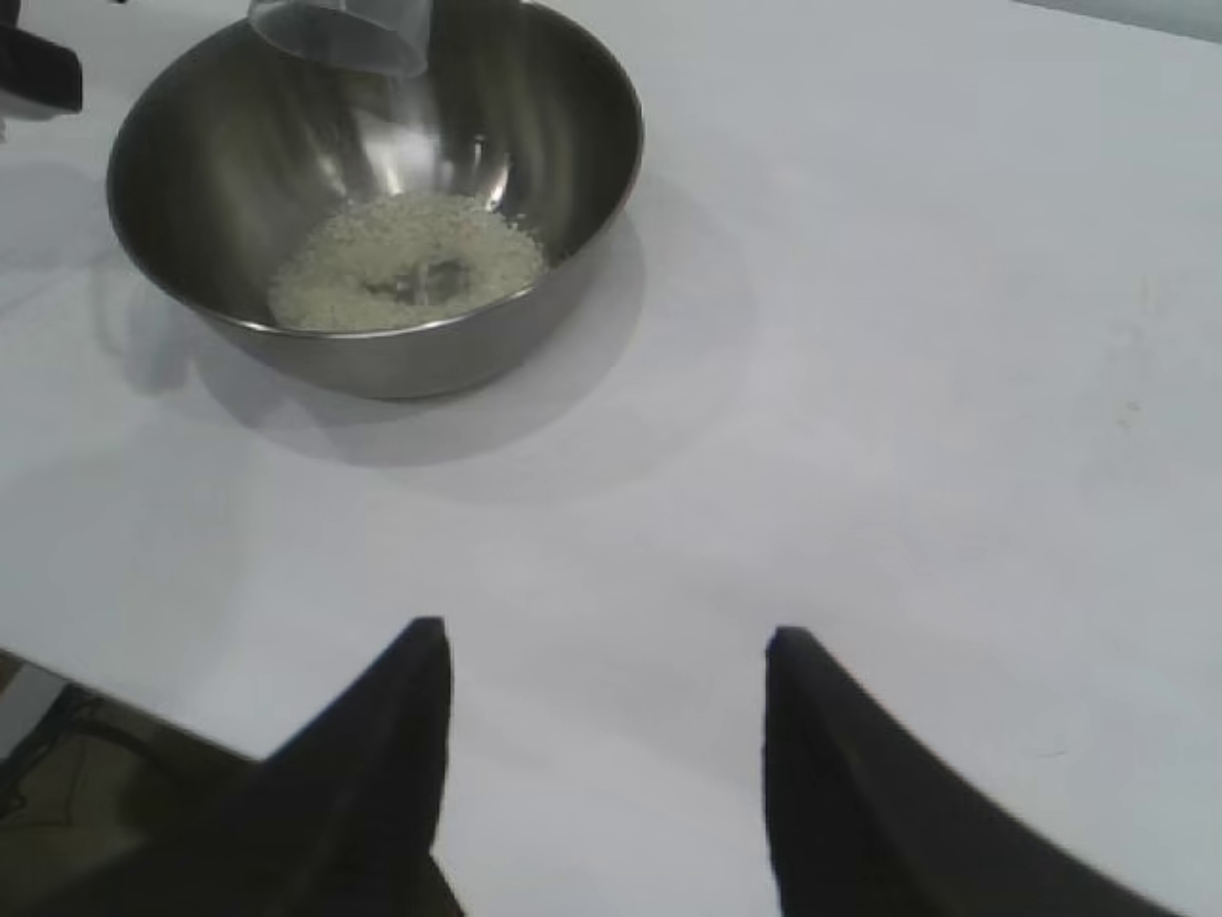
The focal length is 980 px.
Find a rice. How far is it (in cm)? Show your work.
Position in the image: (405, 258)
Endpoints: (270, 290), (525, 233)
Apparent size = sqrt((525 - 270)^2 + (290 - 233)^2) = 261 px
Real size: about 8.8 cm
Distance = focal length * real size / apparent size = 980 * 8.8 / 261 = 33.0 cm
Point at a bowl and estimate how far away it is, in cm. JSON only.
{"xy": [249, 142], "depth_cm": 32.6}
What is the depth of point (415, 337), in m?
0.258
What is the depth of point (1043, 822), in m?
0.241
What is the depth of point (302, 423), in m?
0.310
